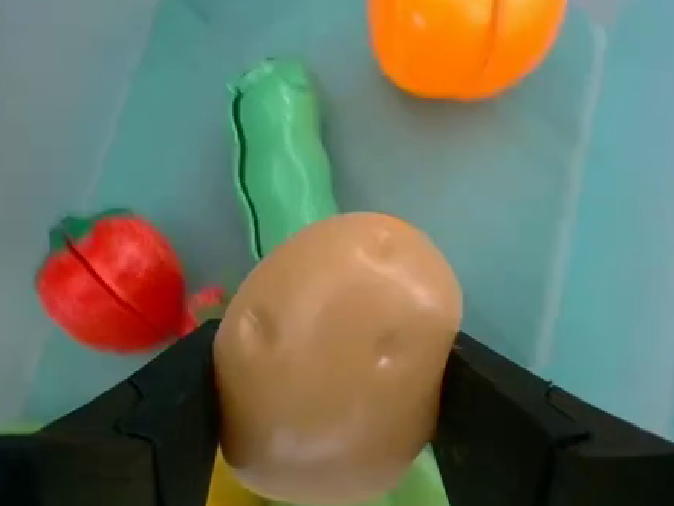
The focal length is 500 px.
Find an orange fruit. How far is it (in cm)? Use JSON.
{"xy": [465, 28], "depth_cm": 13.0}
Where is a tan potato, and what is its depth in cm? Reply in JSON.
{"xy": [340, 326], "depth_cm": 7.7}
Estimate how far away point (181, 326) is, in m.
0.155
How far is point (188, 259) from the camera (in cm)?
17.8
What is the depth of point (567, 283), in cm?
14.8
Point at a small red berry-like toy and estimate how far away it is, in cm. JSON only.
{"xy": [109, 278], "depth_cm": 14.4}
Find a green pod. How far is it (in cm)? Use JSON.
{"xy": [281, 168], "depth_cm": 14.7}
